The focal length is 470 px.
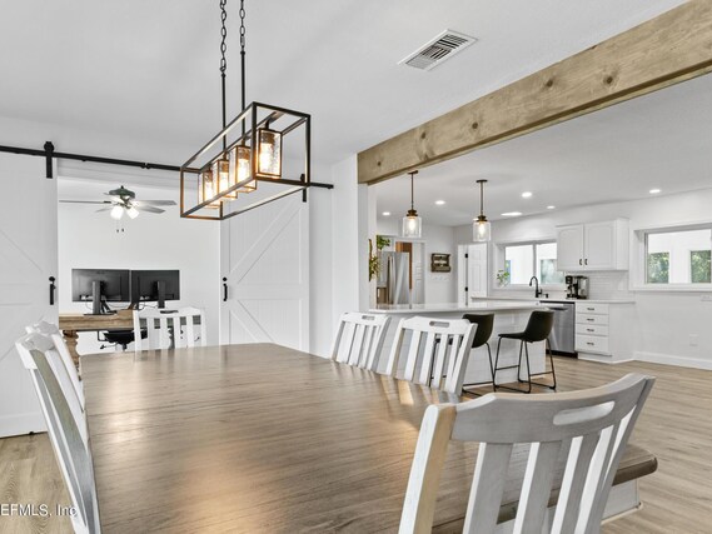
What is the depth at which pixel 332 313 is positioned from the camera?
494cm

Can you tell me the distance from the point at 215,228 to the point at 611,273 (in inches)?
241

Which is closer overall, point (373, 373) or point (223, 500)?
point (223, 500)

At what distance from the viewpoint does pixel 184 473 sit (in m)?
0.94

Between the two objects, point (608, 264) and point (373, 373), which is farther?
point (608, 264)

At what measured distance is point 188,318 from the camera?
10.1ft

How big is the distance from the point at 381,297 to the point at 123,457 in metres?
8.14

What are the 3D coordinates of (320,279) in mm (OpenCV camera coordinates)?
(-367, 130, 4920)

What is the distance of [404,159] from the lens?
12.9 feet

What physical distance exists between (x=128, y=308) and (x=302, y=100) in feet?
13.9

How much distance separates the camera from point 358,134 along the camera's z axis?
4.00 metres

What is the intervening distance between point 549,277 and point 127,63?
7.55 m

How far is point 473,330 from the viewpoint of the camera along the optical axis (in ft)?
6.34

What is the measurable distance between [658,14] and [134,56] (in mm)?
2620

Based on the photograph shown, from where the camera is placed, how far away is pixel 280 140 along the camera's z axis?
179cm

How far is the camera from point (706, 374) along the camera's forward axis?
5940 millimetres

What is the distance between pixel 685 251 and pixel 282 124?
606 cm

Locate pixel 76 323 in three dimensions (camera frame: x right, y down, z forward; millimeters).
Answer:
(-2799, 564, 4659)

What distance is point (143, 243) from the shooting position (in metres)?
7.27

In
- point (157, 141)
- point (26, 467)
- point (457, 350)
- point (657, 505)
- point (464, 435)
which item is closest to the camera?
point (464, 435)

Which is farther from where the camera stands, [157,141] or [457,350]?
[157,141]

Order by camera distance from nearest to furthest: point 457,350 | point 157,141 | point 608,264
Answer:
point 457,350 < point 157,141 < point 608,264

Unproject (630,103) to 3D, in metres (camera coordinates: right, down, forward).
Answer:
(1.90, -1.14, 3.36)
